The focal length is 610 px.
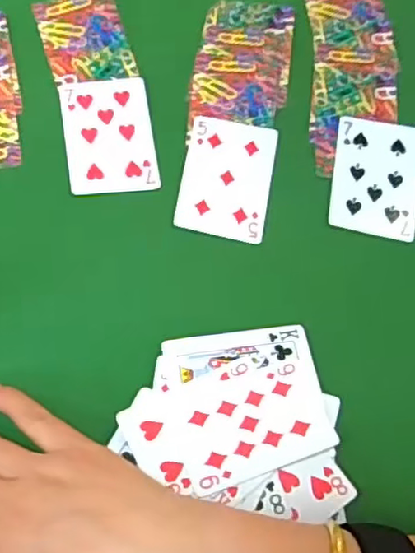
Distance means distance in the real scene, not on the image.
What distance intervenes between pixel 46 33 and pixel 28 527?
34.3cm

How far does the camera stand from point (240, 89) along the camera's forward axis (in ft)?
1.476

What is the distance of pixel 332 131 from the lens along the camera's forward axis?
447 millimetres

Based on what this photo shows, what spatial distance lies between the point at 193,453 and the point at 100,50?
11.42 inches

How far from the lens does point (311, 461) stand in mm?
335

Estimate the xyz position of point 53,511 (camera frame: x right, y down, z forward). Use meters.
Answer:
(-0.070, 0.107, 0.260)

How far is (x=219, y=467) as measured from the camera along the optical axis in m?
0.322

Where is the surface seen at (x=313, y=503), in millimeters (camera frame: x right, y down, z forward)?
(58, 125, 323)

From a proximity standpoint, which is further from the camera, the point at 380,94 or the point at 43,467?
the point at 380,94

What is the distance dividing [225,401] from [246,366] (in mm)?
26

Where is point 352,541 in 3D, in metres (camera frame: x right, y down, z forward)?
(0.062, 0.115, 0.253)

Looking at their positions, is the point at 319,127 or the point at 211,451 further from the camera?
the point at 319,127

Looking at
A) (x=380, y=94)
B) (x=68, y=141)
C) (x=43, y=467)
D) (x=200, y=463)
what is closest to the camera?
(x=43, y=467)

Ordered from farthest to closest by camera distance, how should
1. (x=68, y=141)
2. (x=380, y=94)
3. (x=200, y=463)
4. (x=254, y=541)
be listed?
1. (x=380, y=94)
2. (x=68, y=141)
3. (x=200, y=463)
4. (x=254, y=541)

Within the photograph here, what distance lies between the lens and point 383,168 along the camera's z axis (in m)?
0.437

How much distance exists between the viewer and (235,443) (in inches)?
13.00

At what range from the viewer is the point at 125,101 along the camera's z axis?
43.4cm

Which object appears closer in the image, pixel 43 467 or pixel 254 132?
pixel 43 467

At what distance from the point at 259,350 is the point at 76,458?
0.129 m

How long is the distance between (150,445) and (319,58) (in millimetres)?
307

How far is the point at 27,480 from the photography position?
27.8 cm

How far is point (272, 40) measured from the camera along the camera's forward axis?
0.472 m

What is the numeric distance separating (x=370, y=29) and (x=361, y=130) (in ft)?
0.298
